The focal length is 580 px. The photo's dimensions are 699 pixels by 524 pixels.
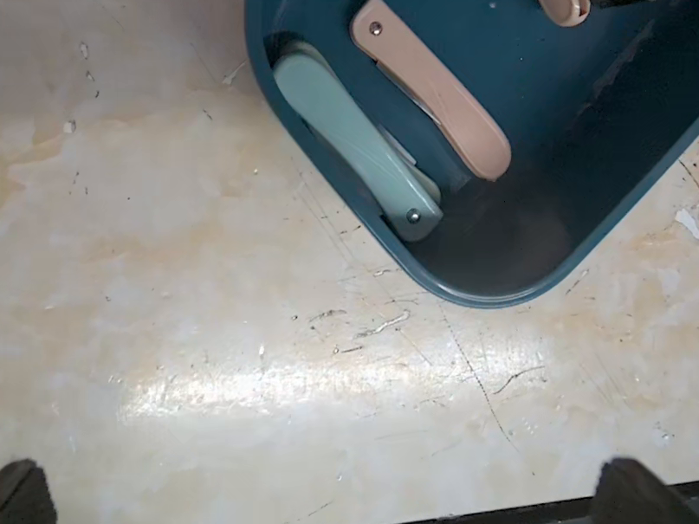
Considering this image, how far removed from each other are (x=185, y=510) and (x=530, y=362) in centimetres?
17.7

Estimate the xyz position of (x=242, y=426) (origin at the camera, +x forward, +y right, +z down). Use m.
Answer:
(0.274, -0.049, 0.068)

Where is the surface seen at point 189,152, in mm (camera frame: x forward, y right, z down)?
(246, -70, -45)

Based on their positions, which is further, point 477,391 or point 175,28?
point 477,391

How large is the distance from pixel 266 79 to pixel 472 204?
0.127 meters

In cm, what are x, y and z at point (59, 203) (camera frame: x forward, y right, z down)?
(23.6, -12.2, -2.4)

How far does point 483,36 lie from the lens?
10.57 inches

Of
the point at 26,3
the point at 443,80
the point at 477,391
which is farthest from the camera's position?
the point at 477,391

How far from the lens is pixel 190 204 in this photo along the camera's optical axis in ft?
0.822

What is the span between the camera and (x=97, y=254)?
0.244 m

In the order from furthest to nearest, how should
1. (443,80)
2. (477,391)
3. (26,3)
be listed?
1. (477,391)
2. (443,80)
3. (26,3)

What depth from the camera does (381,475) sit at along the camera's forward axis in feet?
0.972

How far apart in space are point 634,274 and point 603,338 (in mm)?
35

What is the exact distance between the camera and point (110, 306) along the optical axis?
0.819 ft

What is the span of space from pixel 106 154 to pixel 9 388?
10.0 centimetres

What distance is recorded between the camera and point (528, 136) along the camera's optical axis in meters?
0.282

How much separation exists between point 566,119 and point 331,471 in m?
0.194

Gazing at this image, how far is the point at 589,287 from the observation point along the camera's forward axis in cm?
31.1

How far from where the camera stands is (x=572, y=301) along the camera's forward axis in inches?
12.21

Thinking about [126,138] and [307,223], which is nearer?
[126,138]

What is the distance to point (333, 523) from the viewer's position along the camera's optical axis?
29.3 centimetres

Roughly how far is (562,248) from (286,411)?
0.139 m
